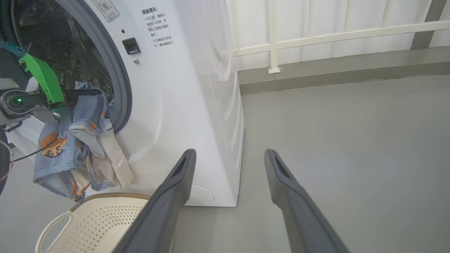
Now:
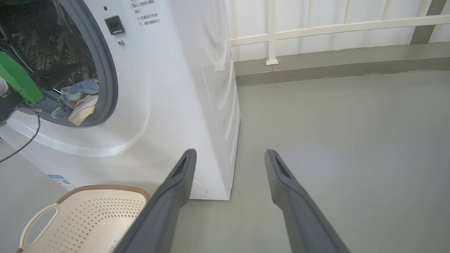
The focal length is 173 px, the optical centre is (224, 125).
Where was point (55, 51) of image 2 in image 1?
[68, 65]
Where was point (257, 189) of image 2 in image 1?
[263, 196]
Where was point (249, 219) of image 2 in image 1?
[256, 225]
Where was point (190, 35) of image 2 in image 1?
[199, 53]
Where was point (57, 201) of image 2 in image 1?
[70, 209]
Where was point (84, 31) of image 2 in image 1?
[103, 51]
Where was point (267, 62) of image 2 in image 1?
[269, 71]
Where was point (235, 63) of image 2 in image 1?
[238, 72]
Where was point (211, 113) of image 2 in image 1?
[218, 123]
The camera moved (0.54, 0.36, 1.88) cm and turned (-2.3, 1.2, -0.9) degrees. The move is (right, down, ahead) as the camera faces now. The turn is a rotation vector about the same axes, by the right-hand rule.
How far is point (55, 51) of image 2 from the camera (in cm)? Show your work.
Match in image 1: (68, 65)
Lens distortion: too large to triangulate
Depth by eye ≈ 48.5 cm
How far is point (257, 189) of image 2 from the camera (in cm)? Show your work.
Match in image 1: (263, 196)
Lens distortion: small
Without the rotation = (263, 196) rotated by (2.3, -1.2, 0.9) degrees = (258, 188)
Disparity in x = 258 - 257 = 1 px, too small to triangulate
Depth by eye ≈ 46.9 cm
